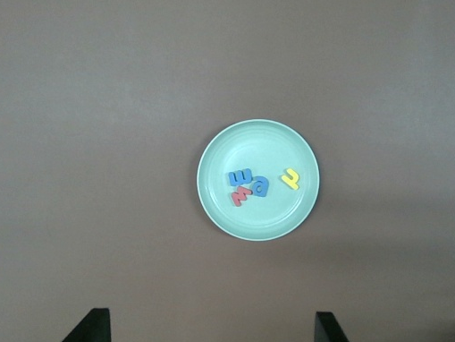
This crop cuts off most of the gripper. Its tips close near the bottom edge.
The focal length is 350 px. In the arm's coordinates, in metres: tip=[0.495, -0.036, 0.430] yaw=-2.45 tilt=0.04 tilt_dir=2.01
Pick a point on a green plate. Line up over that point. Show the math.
Green plate: at (263, 146)
Where the gripper would land: (231, 201)
Offset right in the picture ≈ 0.055 m
Offset up in the picture ≈ 0.092 m
Picture right, in the arm's axes = (cos(yaw), sin(yaw)) = (cos(-2.45), sin(-2.45)) = (-0.770, -0.638)
Picture up, in the arm's axes = (-sin(yaw), cos(yaw)) = (0.638, -0.770)
Move = offset right · picture right + offset up · picture up = 0.055 · (-0.770, -0.638) + 0.092 · (0.638, -0.770) = (0.016, -0.106) m
Goal = tip + move = (0.495, -0.036) + (0.016, -0.106) = (0.511, -0.142) m
Length of the move = √(0.016² + (-0.106)²) = 0.107 m
Already lined up (within 0.02 m)? 0.107 ≥ 0.02, so no
